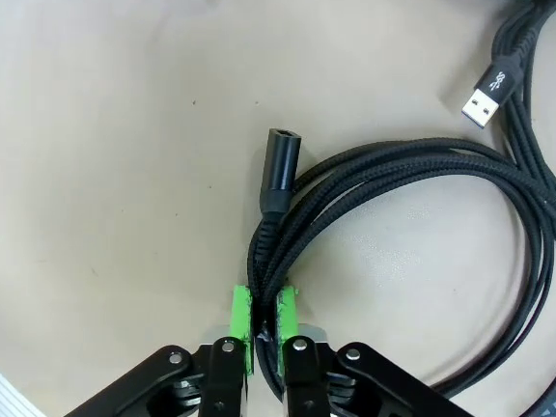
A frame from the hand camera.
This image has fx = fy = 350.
Q1. Of the two, the spot at pixel <499, 88> and the spot at pixel <315, 271>, which one is farther back?
A1. the spot at pixel <315, 271>

Q2. Depth estimate for the spot at pixel <544, 166>, please. Measure in centimeters.
A2. 13.5cm

Q3. Please tell me the depth of the spot at pixel <495, 402> as seen from the camera. Measure in centimeters.
A3. 18.8cm

Q4. Which is closer to where the photo was taken from, the spot at pixel <151, 31> or the spot at pixel <443, 227>?
A4. the spot at pixel <151, 31>

Q5. How far does the camera sit from the spot at pixel <264, 206>? Measure in centimeters.
A5. 13.3cm

Q6. Measure the straight-line distance from the spot at pixel <315, 271> to the spot at pixel <495, 402>. Measure in centimeters.
A6. 18.0cm

